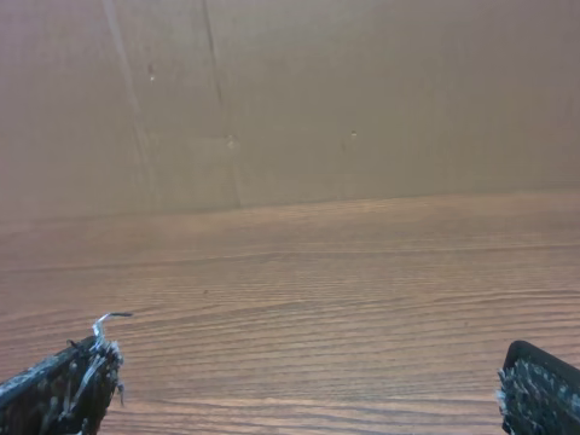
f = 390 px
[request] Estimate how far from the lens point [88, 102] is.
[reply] Somewhere near 24.4in.
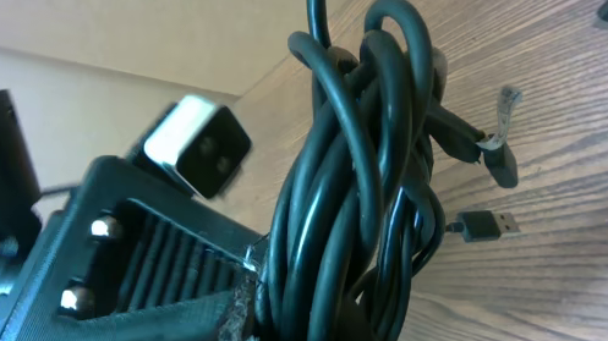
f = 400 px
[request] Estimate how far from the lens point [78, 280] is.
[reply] Somewhere near 4.5in.
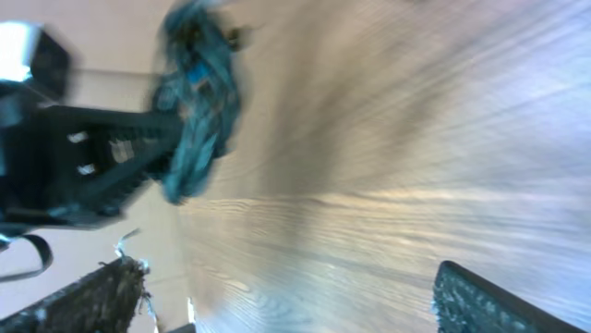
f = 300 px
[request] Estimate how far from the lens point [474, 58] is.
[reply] Somewhere near 7.8in.
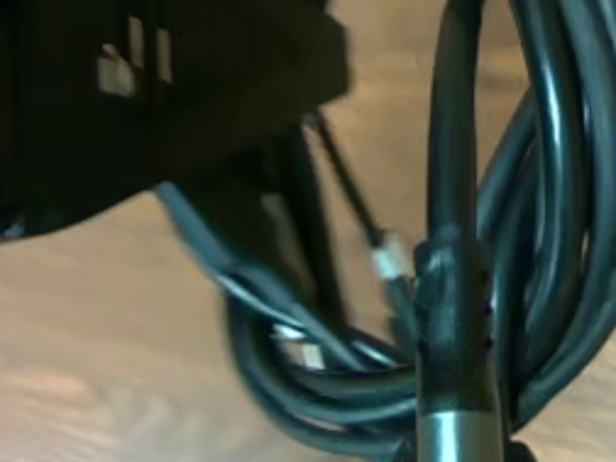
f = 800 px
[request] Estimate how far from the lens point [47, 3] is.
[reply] Somewhere near 4.1in.
